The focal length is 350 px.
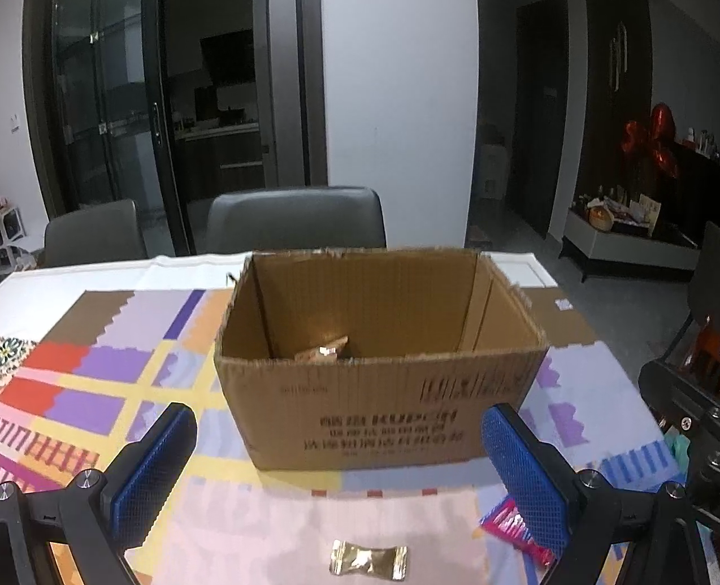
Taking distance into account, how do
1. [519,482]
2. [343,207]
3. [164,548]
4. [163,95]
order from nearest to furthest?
[519,482]
[164,548]
[343,207]
[163,95]

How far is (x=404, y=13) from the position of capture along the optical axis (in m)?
0.973

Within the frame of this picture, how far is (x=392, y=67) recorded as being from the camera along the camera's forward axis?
1.097m

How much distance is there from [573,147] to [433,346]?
245.5cm

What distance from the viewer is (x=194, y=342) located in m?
0.443

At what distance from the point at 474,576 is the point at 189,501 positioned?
0.850ft

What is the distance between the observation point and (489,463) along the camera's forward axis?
294 millimetres

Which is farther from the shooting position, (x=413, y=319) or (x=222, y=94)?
(x=222, y=94)

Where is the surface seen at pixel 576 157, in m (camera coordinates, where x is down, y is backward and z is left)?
(-0.965, -1.996, -1.552)

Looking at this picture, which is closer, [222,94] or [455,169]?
[455,169]

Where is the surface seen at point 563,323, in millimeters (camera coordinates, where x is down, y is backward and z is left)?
(45, -480, -321)

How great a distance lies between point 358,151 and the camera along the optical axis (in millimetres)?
1277

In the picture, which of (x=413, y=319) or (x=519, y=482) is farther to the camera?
(x=413, y=319)

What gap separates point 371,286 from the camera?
0.347 m

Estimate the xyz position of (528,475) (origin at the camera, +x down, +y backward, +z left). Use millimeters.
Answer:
(47, -75, -45)

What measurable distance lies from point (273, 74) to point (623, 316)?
231.7cm

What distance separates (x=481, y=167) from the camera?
10.457 feet

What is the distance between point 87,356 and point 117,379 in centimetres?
9.7

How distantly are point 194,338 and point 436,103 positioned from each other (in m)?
1.194

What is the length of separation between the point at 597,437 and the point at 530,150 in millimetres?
3116

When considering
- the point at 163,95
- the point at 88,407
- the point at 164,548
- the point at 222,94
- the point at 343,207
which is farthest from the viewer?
the point at 222,94

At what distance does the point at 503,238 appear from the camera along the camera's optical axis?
8.387ft

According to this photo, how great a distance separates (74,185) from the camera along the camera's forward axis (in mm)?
1352
